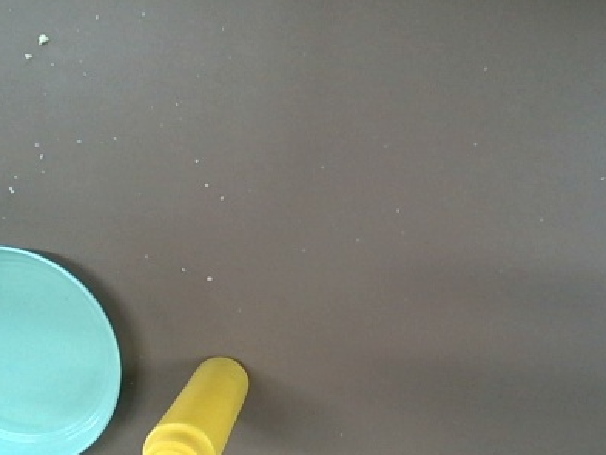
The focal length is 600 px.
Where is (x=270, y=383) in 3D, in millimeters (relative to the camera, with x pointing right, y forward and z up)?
(-28, 502, -133)

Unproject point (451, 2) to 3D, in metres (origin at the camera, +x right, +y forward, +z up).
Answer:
(0.110, 0.454, 0.167)

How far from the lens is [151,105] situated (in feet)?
1.568

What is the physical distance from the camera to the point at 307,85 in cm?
46.8

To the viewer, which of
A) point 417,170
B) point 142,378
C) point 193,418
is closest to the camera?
point 193,418

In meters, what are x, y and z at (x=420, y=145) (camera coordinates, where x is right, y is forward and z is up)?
(0.091, 0.469, 0.063)

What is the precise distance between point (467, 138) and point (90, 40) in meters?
0.303

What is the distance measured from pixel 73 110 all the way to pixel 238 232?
16.2cm

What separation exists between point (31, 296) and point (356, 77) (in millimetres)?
322

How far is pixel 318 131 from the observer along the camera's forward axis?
47.2cm

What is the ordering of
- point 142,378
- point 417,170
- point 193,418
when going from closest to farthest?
1. point 193,418
2. point 417,170
3. point 142,378

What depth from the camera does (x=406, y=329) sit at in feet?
1.598

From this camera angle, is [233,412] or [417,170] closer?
[233,412]

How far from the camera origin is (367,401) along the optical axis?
49.7cm

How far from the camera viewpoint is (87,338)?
1.643 feet

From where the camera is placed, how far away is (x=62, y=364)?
1.664 ft

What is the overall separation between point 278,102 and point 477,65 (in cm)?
15.4

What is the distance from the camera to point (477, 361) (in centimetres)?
48.6

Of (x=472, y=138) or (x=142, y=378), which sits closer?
(x=472, y=138)

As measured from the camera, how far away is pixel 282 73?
468 millimetres

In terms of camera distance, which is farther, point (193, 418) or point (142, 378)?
point (142, 378)

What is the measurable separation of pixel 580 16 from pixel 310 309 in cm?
30.3

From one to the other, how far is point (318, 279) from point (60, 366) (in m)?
0.235
